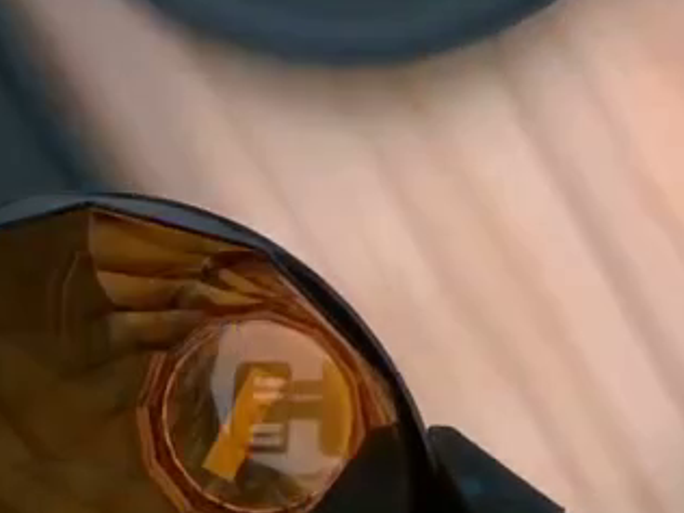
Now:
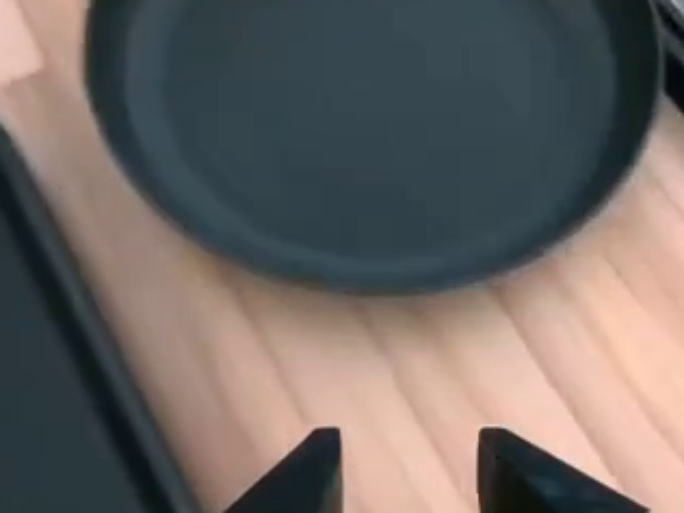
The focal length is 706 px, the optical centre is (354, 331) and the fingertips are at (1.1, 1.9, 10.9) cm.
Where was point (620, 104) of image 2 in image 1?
out of view
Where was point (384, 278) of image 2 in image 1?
[360, 41]
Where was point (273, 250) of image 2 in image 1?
[241, 16]
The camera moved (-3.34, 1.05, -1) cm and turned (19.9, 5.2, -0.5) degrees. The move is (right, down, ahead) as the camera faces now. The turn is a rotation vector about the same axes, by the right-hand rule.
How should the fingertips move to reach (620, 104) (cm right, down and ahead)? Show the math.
In image 1: out of view, so can't triangulate
Depth ≈ 31.3 cm
Right of the camera = (x − centre x) × depth ÷ focal length = (620 − 354) × 31.3 ÷ 706 = 11.8 cm
Down from the camera = (y − centre y) × depth ÷ focal length = (104 − 331) × 31.3 ÷ 706 = -10.1 cm
From the fingertips = (right, down, depth) − fingertips = (11.8, -10.1, 31.3) − (1.1, 1.9, 10.9) = (10.7, -12.0, 20.4) cm
Would the fingertips close on that exact spot? no
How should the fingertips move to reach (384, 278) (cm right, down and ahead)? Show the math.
In image 1: (360, 41)
Lens distortion: small
Corrected for the turn = (360, 41) rotated by (-19.9, -5.2, 0.5) degrees = (298, 300)
Shift in x = 298 − 384 = -86 px
Pixels from centre = 298 − 354 = -56 px
Depth = (focal length × move right − pixels from centre × move ahead) ÷ shift = (706 × (-3.34) − (-56) × (-1)) ÷ (-86) = (-2358.04 − 56) ÷ (-86) = -2414.04 ÷ (-86) = 28.1 cm
Right of the camera = (x − centre x) × depth ÷ focal length = (384 − 354) × 28.1 ÷ 706 = 1.2 cm
Down from the camera = (y − centre y) × depth ÷ focal length = (278 − 331) × 28.1 ÷ 706 = -2.1 cm
From the fingertips = (right, down, depth) − fingertips = (1.2, -2.1, 28.1) − (1.1, 1.9, 10.9) = (0.1, -4.0, 17.2) cm
Would the fingertips close on that exact spot? no
